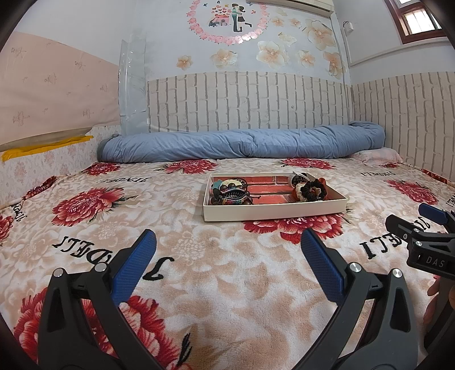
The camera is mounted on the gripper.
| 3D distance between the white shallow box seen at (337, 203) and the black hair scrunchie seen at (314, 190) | 6.4 centimeters |
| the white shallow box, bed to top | 3.1 centimeters |
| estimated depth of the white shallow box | 34.1 centimeters |
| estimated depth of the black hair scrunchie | 37.7 centimeters |
